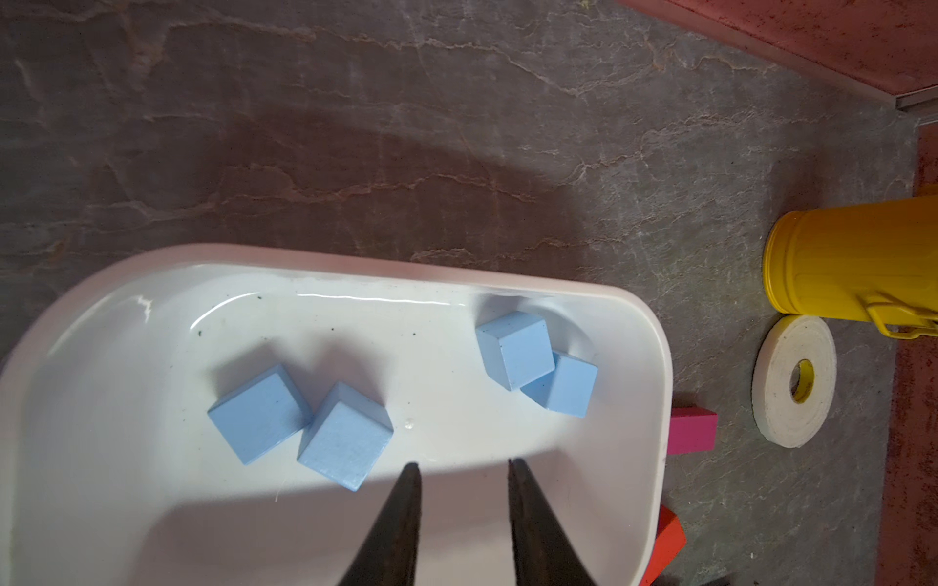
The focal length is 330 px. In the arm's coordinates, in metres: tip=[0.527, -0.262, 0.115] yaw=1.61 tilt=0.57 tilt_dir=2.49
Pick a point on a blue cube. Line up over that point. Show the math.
Blue cube: pixel (262, 411)
Where the gripper would land: (402, 382)
Error right in the picture ≈ -0.065 m
Error up in the picture ≈ 0.000 m
Picture right, in the arm's axes = (cos(yaw), sin(yaw)) = (cos(1.61), sin(1.61)) = (-0.039, 0.999)
Picture up, in the arm's axes = (-sin(yaw), cos(yaw)) = (-0.999, -0.039)
Move = error right × picture right + error up × picture up = -0.065 × (-0.039, 0.999) + 0.000 × (-0.999, -0.039) = (0.003, -0.065) m
Target = tip + move = (0.527, -0.262) + (0.003, -0.065) = (0.530, -0.327) m
Length of the move = √(0.003² + (-0.065)²) = 0.065 m
Already lined up (within 0.02 m)? 0.065 ≥ 0.02, so no
